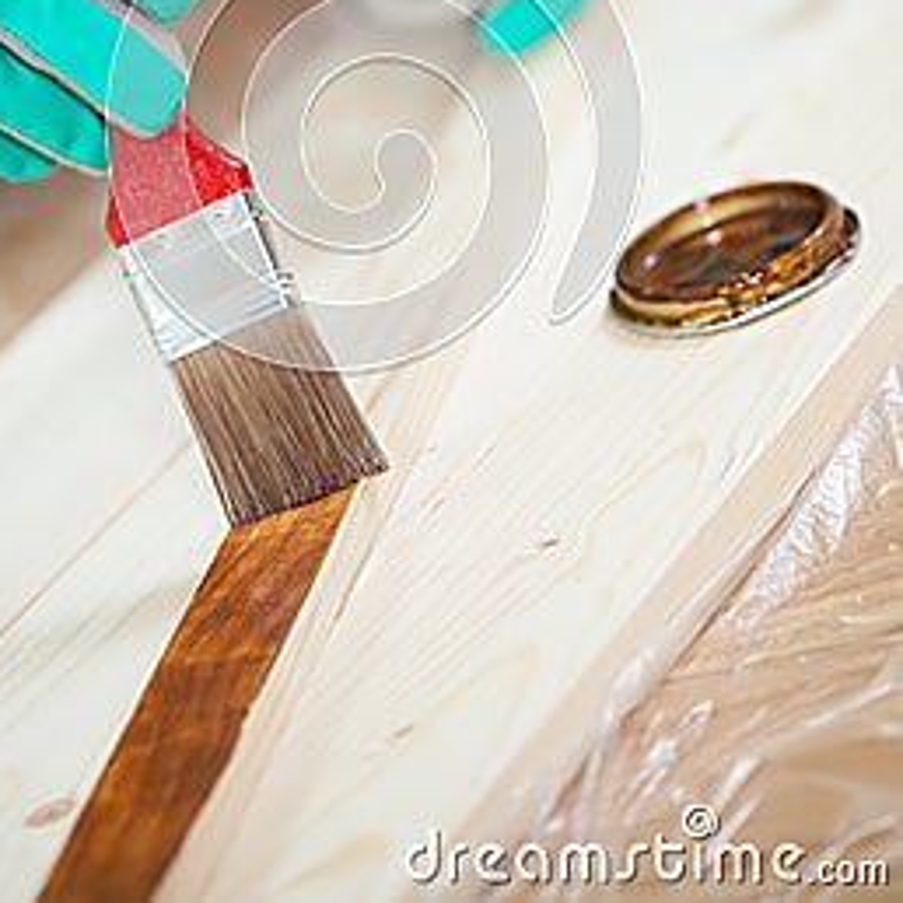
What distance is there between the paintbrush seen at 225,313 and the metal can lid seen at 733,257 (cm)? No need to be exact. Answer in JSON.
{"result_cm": 13}

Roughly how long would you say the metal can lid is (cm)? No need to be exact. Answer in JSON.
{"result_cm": 7}

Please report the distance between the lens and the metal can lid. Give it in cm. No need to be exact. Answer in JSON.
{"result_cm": 92}

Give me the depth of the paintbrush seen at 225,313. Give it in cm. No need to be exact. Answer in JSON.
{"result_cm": 89}

